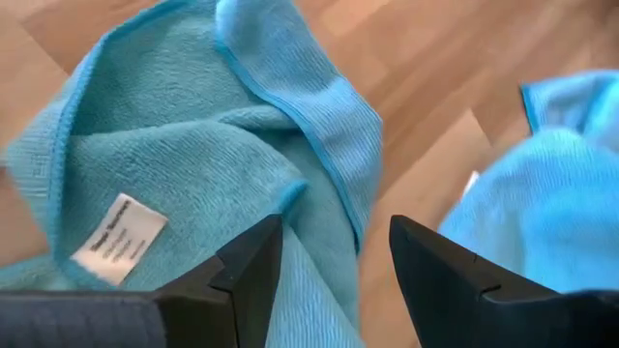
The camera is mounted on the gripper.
Query: From the camera, how far is the point at (30,275)? Measure in cm. No need to be exact. Answer in a sentence.
Result: That's 12 centimeters.
Query: Could you figure out which of the point at (182,179) and the point at (364,96) is farther away? Tell me briefly.
Result: Probably the point at (364,96).
Query: So which is further, the point at (228,25) or the point at (42,225)? Tell me briefly.
Result: The point at (228,25), by depth.
Query: Quick one: the point at (403,171) or the point at (33,92), which is farther out from the camera? Answer in a sentence.
Result: The point at (403,171) is further.
Query: Compute the norm of the vector from the point at (42,225) to the point at (364,96). Measure in cm. No need to be exact. Tell me briefly.
Result: About 16 centimeters, straight-line.
Query: Measure the straight-line distance from the point at (182,179) to the point at (403,171). Measure in cm. No need to be exact. Tell me briefly.
Result: Somewhere around 13 centimeters.
